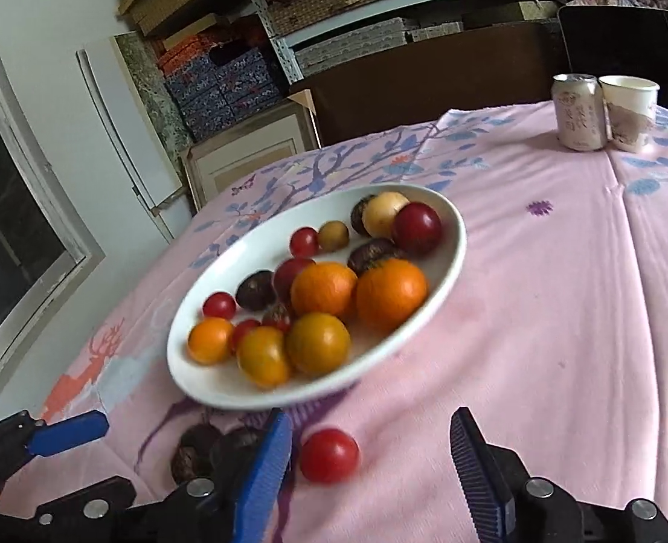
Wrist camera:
Of the dark red plum seen at (417, 228) and the surface at (122, 353), the more remote from the camera is the surface at (122, 353).
Comparing how far the surface at (146, 450) and the surface at (460, 397) are from the camera, the farther is the surface at (146, 450).
The depth at the small tomato seen at (329, 456) is 6.4 inches.
From where the picture was taken, the surface at (606, 194) is about 10.7 inches away.
